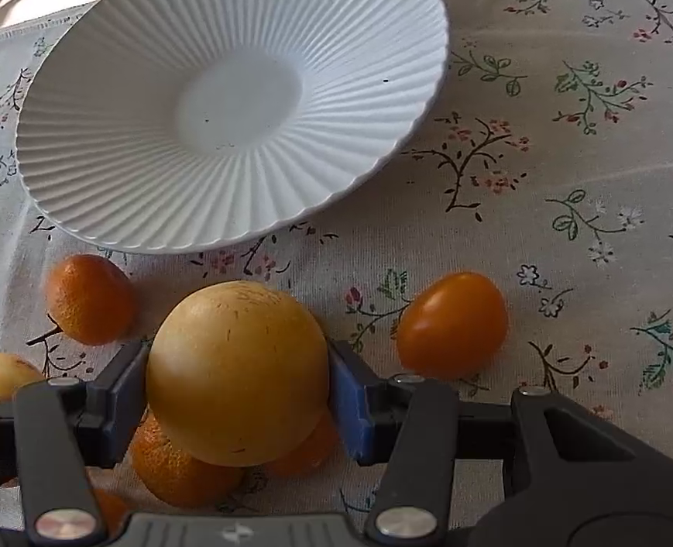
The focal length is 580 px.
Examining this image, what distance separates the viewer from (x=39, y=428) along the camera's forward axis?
0.075 metres

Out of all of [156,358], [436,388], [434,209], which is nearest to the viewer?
[436,388]

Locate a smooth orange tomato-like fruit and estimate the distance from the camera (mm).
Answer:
(454,325), 173 mm

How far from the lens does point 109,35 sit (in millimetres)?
280

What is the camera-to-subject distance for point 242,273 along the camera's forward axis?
23.3cm

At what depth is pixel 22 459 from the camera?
6.6 centimetres

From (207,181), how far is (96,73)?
0.104m

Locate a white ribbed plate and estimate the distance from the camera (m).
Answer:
[233,99], 0.272 m

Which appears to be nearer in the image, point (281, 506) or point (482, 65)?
point (281, 506)

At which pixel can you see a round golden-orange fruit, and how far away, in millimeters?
[238,372], 117 millimeters

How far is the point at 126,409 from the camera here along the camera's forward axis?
10.6 cm

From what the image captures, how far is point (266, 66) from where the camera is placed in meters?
0.277

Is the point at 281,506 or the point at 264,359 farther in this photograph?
the point at 281,506

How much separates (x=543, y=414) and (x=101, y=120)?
24.9 centimetres

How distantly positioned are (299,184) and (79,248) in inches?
4.49

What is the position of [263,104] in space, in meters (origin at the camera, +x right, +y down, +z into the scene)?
(-0.034, -0.081, 0.267)

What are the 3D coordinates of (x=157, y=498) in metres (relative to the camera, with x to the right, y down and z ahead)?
(-0.061, 0.082, 0.189)

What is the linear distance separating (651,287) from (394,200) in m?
0.108

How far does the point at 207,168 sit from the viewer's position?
245mm

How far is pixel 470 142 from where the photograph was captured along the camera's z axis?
233mm
